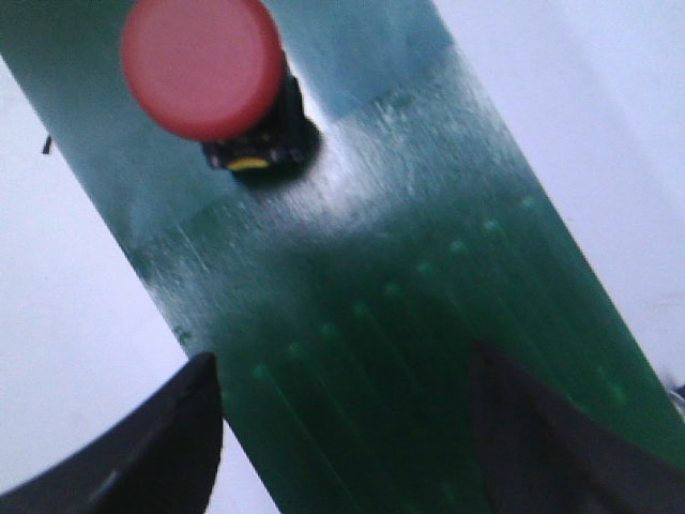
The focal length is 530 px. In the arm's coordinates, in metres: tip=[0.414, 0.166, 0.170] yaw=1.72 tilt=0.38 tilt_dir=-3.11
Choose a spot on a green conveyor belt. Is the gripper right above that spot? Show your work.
Green conveyor belt: at (340, 283)
Where the gripper would land: (341, 334)
Offset right in the image ~ 0.000 m
Offset up in the image ~ 0.019 m
Image right, in the arm's axes = (cos(yaw), sin(yaw)) = (cos(1.72), sin(1.72)) = (-0.149, 0.989)
Image up, in the arm's axes = (-sin(yaw), cos(yaw)) = (-0.989, -0.149)
Move = offset right * image right + offset up * image up = 0.000 * (-0.149, 0.989) + 0.019 * (-0.989, -0.149) = (-0.019, -0.003) m
Goal = tip + move = (0.414, 0.166) + (-0.019, -0.003) = (0.395, 0.163) m
Length of the move = sqrt((-0.019)**2 + (-0.003)**2) = 0.019 m
Lined up (within 0.02 m)? 0.019 < 0.02, so yes
